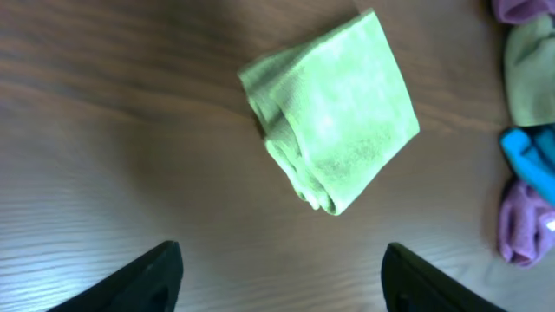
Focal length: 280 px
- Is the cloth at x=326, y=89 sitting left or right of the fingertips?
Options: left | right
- right
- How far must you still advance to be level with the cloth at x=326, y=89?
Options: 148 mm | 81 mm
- 148 mm
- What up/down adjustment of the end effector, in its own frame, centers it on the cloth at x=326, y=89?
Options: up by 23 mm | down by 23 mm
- up by 23 mm
